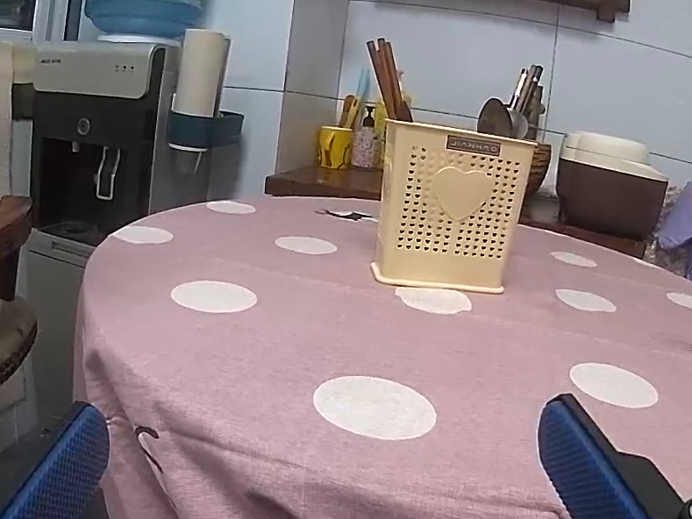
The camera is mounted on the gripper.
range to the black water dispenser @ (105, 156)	39.5 in
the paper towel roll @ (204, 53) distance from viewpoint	37.1 in
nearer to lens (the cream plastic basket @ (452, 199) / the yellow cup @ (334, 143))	the cream plastic basket
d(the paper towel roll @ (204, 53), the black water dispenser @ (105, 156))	11.2 in
